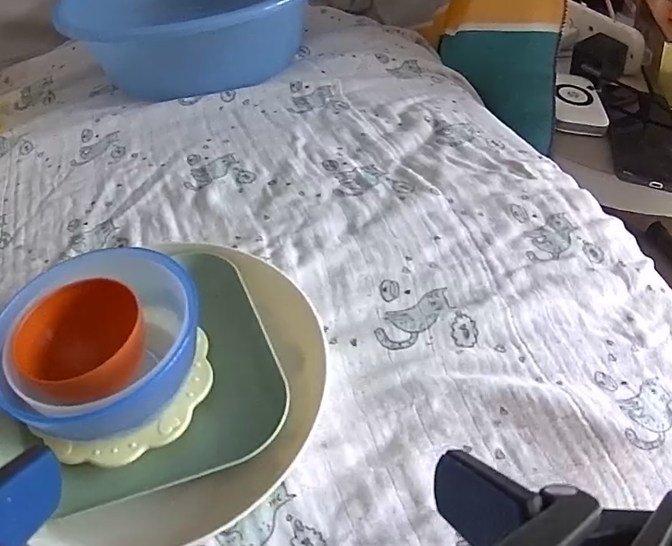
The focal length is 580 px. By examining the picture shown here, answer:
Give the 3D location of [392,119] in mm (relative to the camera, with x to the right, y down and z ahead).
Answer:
(48, -124, 461)

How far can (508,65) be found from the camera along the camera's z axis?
536 millimetres

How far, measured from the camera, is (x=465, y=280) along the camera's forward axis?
32.0 cm

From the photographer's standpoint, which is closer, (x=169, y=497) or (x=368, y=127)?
(x=169, y=497)

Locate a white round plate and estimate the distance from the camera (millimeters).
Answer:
(303, 377), 254 millimeters

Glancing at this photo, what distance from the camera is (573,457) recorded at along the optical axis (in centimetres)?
23.4

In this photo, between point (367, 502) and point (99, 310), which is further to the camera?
point (99, 310)

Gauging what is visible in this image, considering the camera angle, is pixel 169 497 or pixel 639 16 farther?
pixel 639 16

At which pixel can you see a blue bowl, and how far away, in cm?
(99, 415), 20.6 cm

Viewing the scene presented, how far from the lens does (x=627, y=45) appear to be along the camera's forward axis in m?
0.580

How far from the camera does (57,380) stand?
0.794ft

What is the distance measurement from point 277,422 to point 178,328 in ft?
0.194

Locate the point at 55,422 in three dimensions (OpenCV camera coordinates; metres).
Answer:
(-0.109, 0.059, 0.204)

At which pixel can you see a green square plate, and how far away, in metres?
[248, 423], 0.240 metres

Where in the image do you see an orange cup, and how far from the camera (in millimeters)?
[80,341], 267 millimeters

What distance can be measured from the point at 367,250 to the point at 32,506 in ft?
0.858

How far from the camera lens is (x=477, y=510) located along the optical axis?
107mm

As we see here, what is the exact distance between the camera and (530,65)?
511 millimetres

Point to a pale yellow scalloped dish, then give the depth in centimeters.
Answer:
[146,443], 23.8 centimeters

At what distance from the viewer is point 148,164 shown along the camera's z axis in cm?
44.0

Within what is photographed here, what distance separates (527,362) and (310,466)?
11.9 cm

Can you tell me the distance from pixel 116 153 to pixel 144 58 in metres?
0.087
